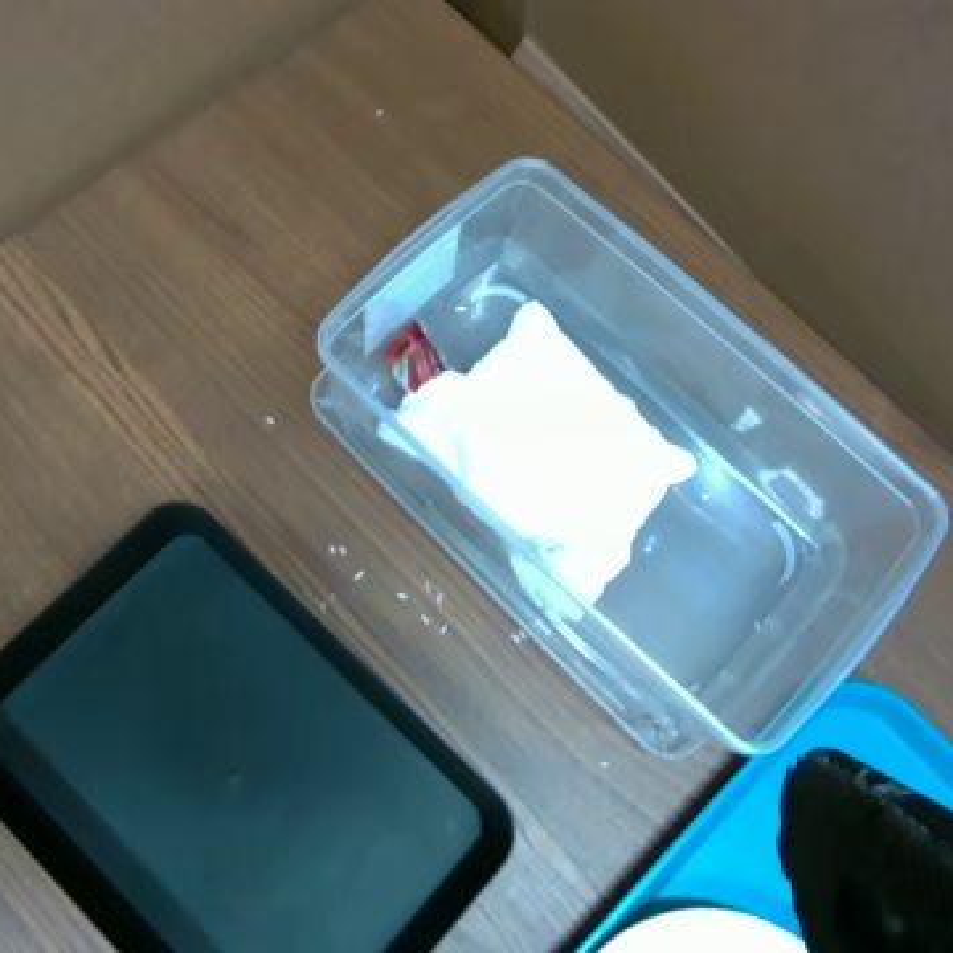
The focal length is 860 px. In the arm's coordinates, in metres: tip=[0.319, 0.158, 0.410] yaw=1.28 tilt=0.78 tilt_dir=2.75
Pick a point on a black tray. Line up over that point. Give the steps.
Black tray: pixel (218, 779)
Going straight down, the gripper lands at: (297, 767)
Offset right in the image: about -0.045 m
Offset up in the image: about -0.007 m
Image right, in the arm's axes = (cos(yaw), sin(yaw)) = (cos(1.28), sin(1.28)) = (0.287, 0.958)
Image up, in the arm's axes = (-sin(yaw), cos(yaw)) = (-0.958, 0.287)
Move = offset right * image right + offset up * image up = -0.045 * (0.287, 0.958) + (-0.007) * (-0.958, 0.287) = (-0.006, -0.045) m
New position = tip + move = (0.319, 0.158) + (-0.006, -0.045) = (0.313, 0.113) m
Distance to move = sqrt((-0.006)^2 + (-0.045)^2) = 0.045 m
Already lined up (within 0.02 m)? 0.045 >= 0.02, so no
